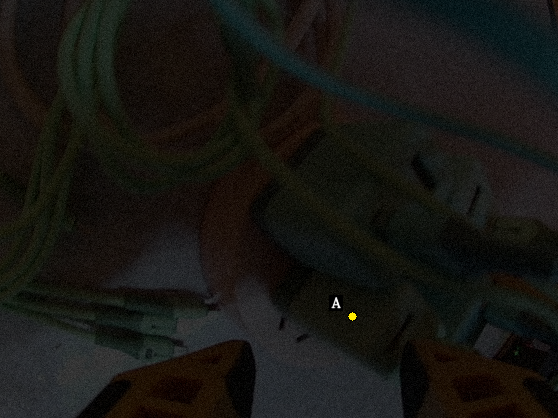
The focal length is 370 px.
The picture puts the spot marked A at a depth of 10 centimeters.
